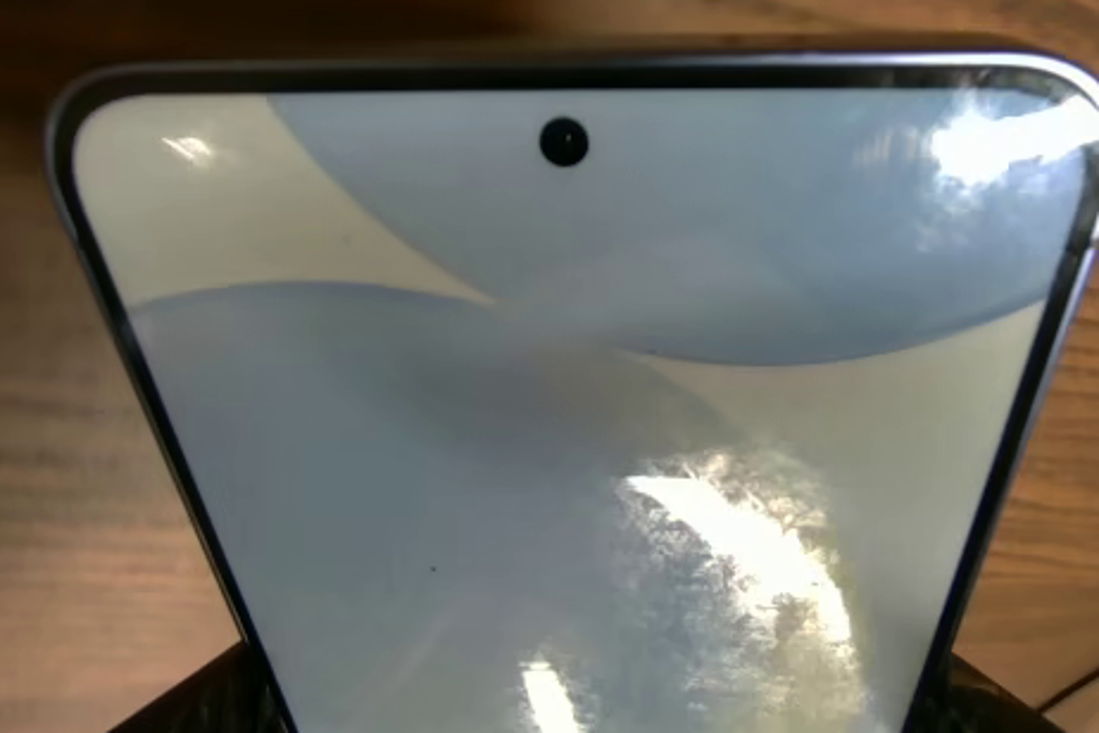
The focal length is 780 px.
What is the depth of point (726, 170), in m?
0.056
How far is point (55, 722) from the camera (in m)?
0.146
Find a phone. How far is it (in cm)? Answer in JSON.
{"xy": [591, 324], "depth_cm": 6.3}
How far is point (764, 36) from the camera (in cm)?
11.2
